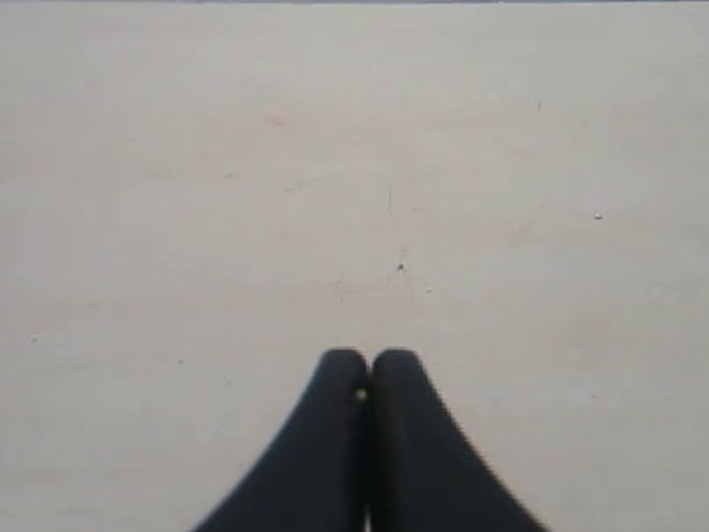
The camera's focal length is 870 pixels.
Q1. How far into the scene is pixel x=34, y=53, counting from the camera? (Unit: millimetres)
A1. 583

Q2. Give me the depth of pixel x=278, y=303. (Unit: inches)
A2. 15.5

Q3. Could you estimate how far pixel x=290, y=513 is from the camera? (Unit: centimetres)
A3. 7.9

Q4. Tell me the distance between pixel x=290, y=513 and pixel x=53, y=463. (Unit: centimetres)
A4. 27.3

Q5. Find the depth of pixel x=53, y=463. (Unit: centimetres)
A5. 32.7

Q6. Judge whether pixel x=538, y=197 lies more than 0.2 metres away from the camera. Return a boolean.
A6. True

